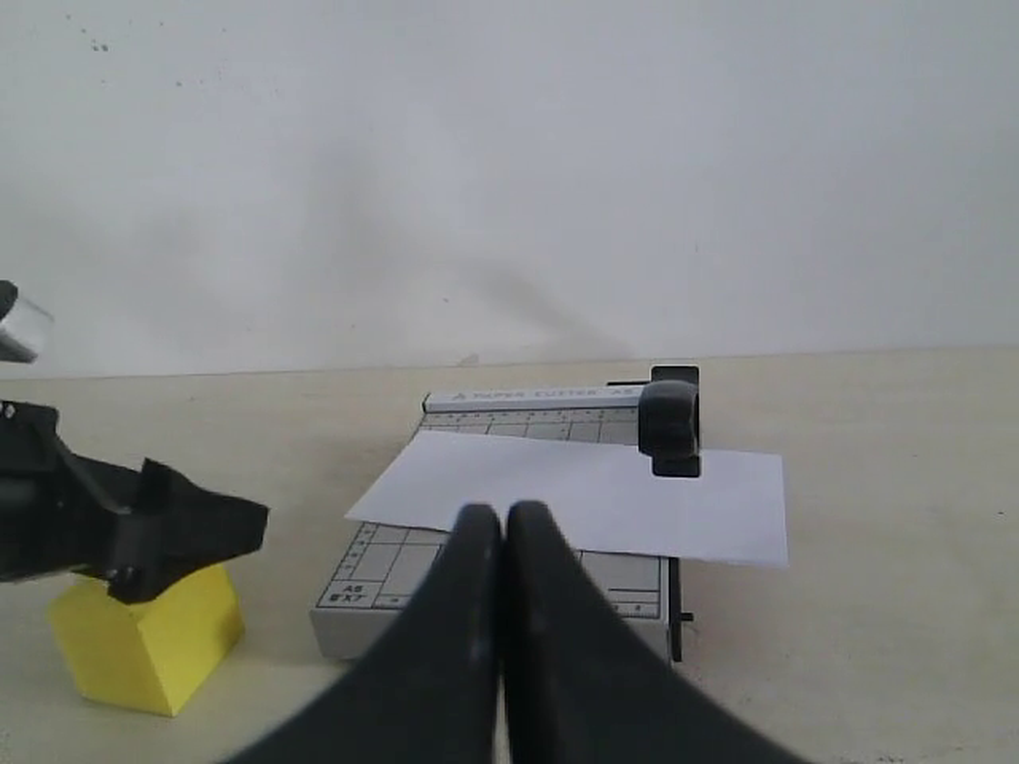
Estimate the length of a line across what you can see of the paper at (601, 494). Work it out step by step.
Real size ~ 24.2 cm
Endpoints: (383, 475), (784, 511)
Apparent size = sqrt((784 - 383)**2 + (511 - 475)**2) = 403 px
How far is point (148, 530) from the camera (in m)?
0.33
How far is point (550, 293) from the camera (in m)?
0.69
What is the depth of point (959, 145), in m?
0.58
